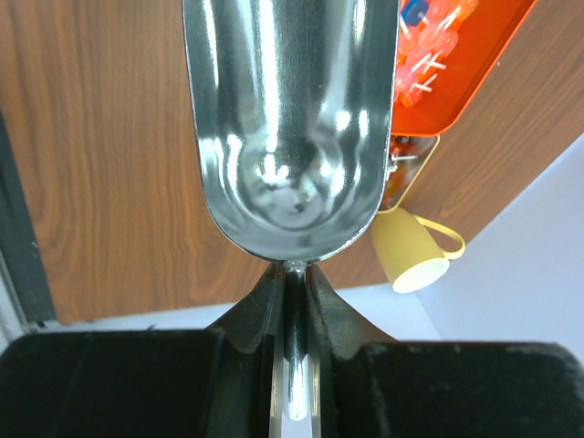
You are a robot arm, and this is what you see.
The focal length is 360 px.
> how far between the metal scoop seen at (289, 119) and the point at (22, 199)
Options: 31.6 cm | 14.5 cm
31.6 cm
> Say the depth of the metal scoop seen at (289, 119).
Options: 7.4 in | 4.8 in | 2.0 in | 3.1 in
4.8 in
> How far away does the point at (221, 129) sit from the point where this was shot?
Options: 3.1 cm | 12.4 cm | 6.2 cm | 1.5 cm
12.4 cm
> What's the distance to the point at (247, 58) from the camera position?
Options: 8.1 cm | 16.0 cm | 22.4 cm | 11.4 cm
11.4 cm
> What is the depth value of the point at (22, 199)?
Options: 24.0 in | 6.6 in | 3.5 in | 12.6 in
12.6 in
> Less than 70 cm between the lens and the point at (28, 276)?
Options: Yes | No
Yes
